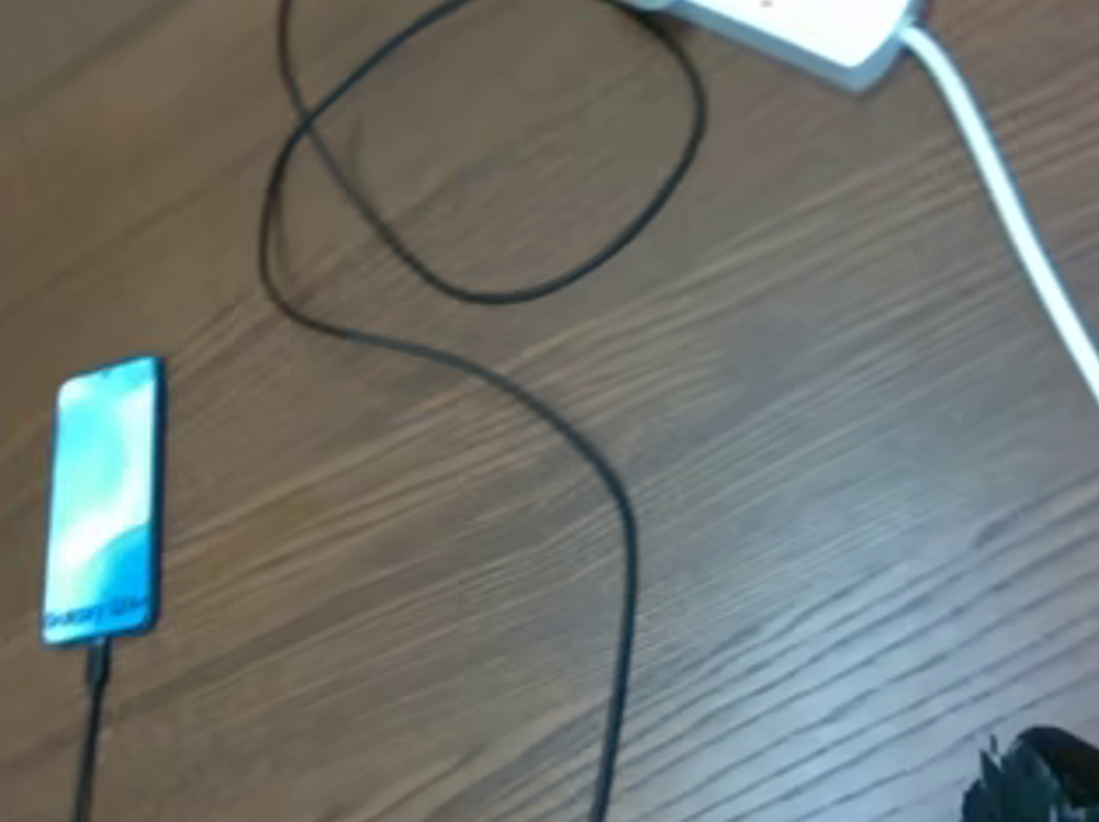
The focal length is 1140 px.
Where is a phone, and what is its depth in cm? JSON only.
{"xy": [103, 515], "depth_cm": 62.6}
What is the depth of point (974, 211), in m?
0.484
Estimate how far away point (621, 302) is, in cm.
54.3
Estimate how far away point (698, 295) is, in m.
0.527
